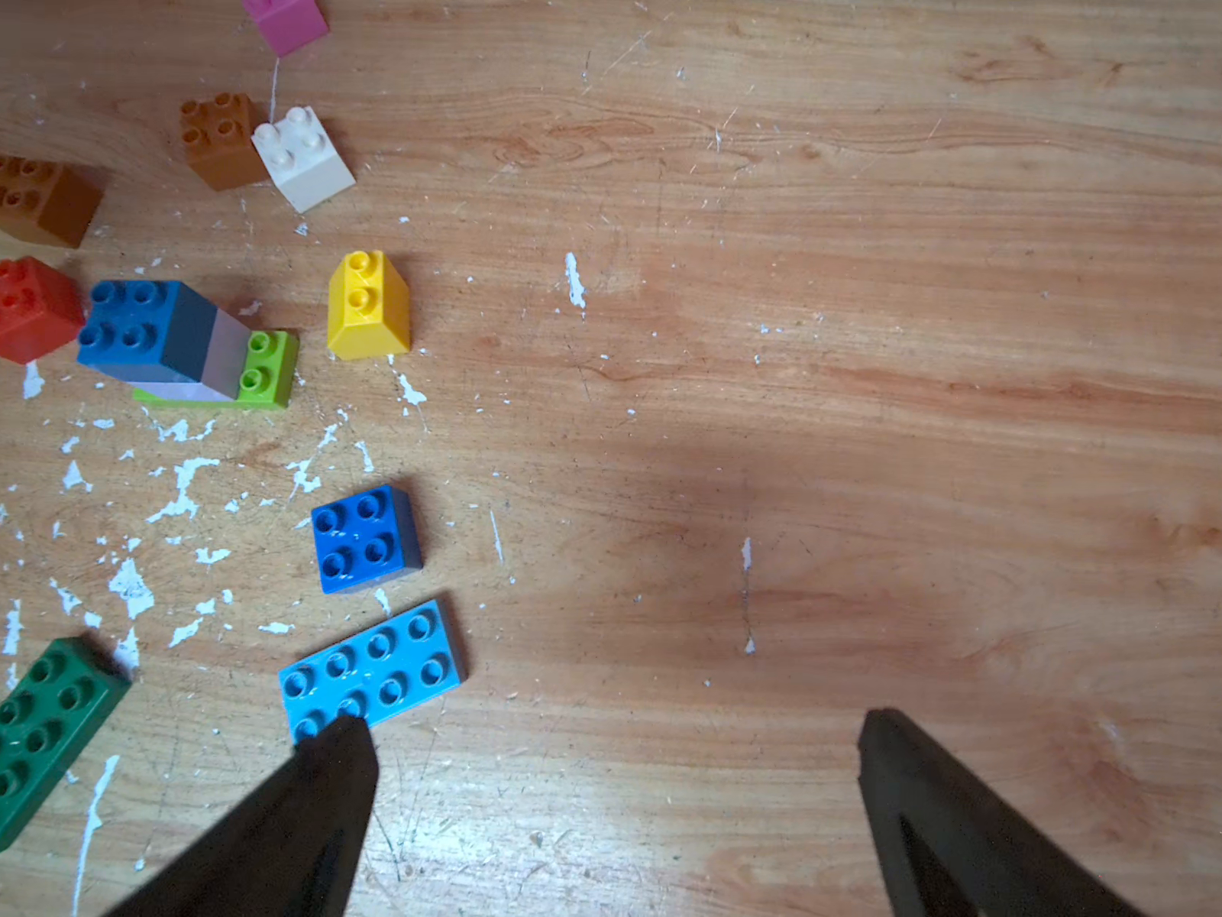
Would the white brick near <304, 160> go between two walls 70 millimeters apart? Answer: yes
At what distance from the camera does the brown brick near <38, 198> appear? Reply in plain English. Answer: From the lens, the brown brick near <38, 198> is about 241 millimeters away.
